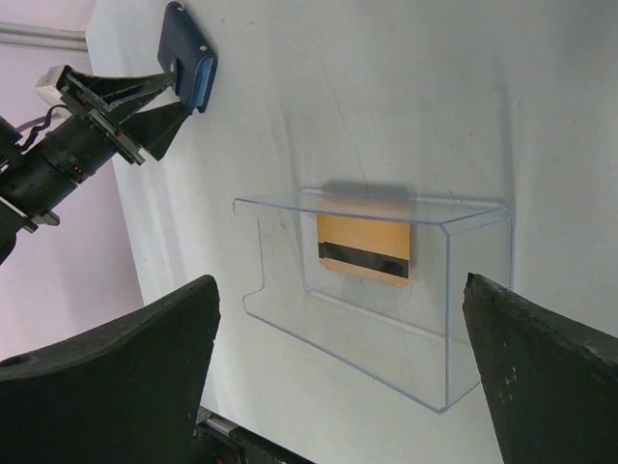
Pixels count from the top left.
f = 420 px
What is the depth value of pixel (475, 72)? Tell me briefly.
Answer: Somewhere near 8.6 inches.
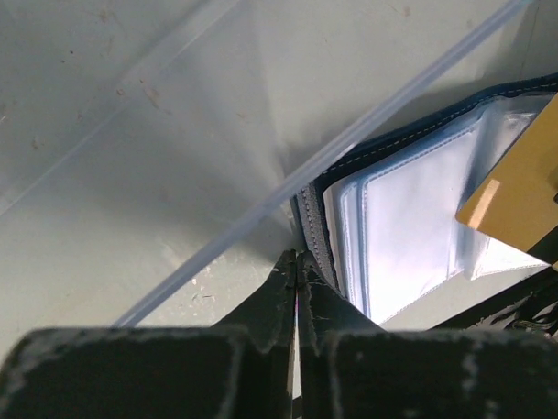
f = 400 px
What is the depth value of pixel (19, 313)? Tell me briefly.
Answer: Somewhere near 4.7 inches.
